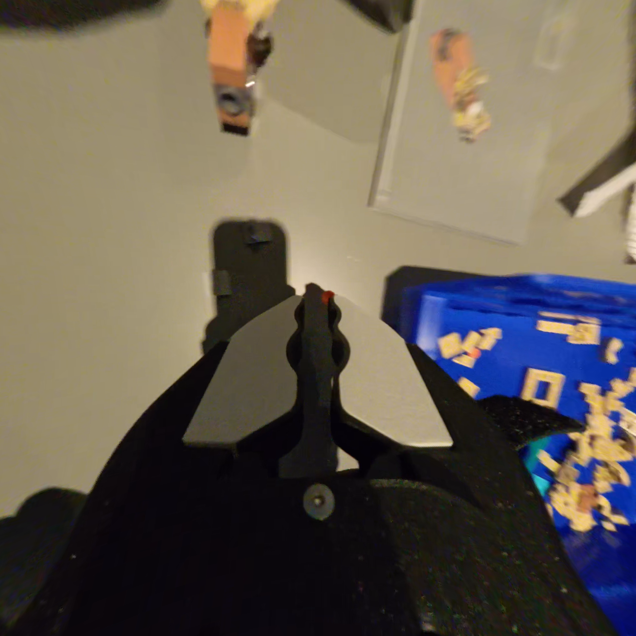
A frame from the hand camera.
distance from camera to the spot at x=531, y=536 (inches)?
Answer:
Looks like 1.9 inches.
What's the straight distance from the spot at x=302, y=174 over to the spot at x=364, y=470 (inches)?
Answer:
Looks like 8.7 inches.
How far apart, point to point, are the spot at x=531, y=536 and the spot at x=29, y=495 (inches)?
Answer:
Approximately 10.5 inches.
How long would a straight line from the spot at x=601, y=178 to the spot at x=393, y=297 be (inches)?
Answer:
7.9 inches or so.
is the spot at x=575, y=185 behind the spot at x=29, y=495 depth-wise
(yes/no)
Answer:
Yes
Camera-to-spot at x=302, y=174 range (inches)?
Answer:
Around 7.1 inches.
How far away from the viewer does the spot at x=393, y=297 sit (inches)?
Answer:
It's 7.9 inches away.
